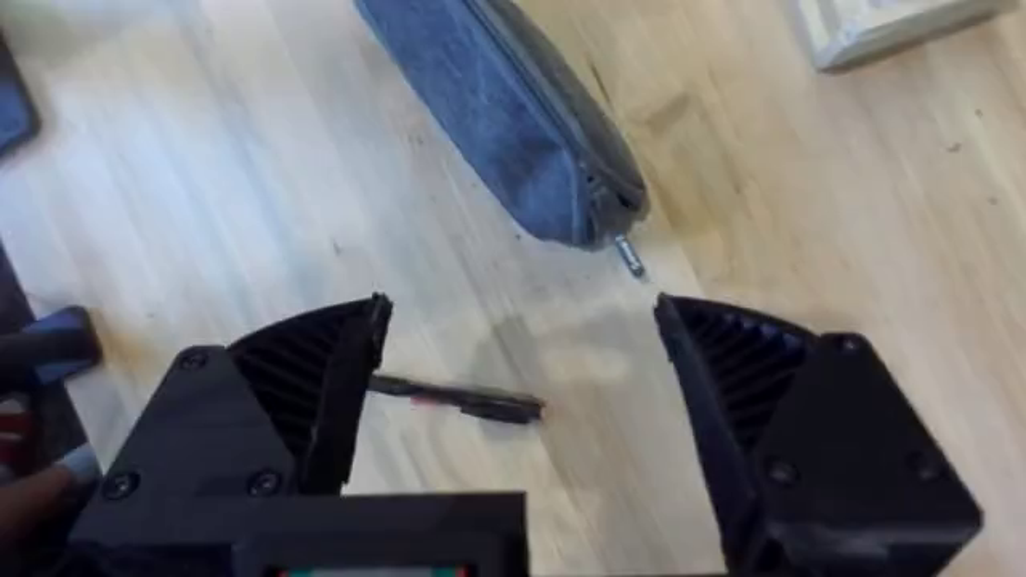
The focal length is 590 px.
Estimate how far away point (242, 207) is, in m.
0.423
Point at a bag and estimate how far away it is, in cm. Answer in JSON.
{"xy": [536, 137], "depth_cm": 31.4}
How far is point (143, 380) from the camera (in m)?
0.435
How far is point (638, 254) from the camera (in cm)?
38.5
